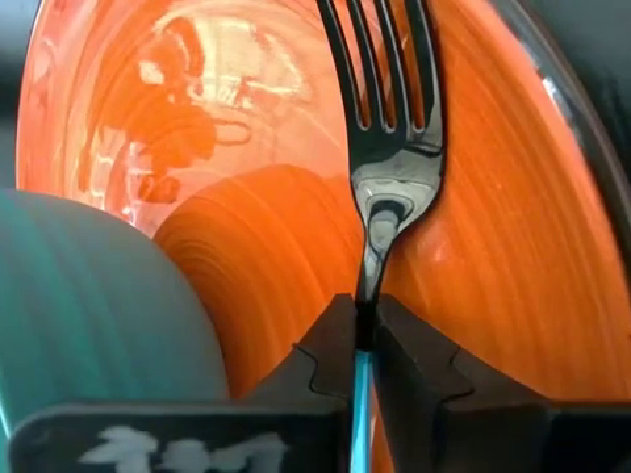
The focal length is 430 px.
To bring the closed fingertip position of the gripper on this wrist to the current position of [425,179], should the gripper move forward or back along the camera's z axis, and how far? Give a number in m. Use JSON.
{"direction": "back", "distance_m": 0.019}

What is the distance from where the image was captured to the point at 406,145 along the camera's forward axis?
91 mm

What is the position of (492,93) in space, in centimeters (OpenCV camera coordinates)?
(3.4, -2.7, 8.0)

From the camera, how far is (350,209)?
0.344 feet

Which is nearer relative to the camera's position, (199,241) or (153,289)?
(153,289)

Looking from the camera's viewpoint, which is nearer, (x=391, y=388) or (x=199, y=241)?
(x=391, y=388)

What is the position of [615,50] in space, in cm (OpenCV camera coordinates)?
(5.1, -3.2, 7.2)

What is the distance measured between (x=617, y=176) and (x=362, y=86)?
0.052 meters

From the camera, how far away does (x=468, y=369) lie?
0.065 meters

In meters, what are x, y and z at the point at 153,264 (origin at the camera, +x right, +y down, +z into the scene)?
(-0.048, 0.008, 0.127)

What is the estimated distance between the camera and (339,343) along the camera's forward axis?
0.247 ft

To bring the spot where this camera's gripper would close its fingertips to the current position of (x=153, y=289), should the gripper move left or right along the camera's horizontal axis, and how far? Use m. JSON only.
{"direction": "left", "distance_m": 0.058}

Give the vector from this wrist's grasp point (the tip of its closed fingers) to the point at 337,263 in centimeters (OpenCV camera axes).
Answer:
(-0.6, -1.2, 0.3)

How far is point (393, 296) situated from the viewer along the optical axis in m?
0.101

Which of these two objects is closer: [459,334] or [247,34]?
[459,334]

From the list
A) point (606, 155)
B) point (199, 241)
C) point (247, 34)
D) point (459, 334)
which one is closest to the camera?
point (606, 155)

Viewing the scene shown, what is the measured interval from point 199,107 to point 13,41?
0.146 metres

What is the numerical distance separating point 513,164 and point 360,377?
0.057 metres

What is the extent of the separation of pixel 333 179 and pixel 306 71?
0.090ft

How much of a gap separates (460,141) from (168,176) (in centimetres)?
10.5

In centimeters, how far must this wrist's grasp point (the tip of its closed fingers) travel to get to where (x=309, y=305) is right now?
1.8

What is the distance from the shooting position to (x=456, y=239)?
0.090 metres

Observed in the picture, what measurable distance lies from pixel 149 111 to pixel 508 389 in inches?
5.66

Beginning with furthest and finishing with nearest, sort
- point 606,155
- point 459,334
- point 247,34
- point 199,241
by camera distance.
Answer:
point 199,241 > point 247,34 > point 459,334 > point 606,155

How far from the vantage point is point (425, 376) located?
0.065 metres

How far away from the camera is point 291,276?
0.405 feet

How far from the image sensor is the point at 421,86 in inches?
3.43
